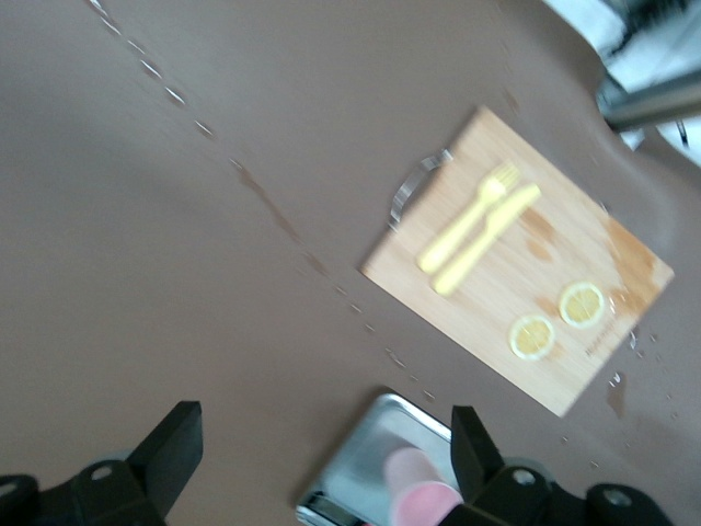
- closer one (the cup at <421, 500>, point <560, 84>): cup at <421, 500>
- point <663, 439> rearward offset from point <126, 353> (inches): 3.7
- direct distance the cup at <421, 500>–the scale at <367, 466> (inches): 4.0
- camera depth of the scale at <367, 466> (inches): 20.2
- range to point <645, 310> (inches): 21.9
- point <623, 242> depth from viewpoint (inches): 21.1
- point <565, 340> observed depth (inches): 21.6
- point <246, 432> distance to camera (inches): 20.8
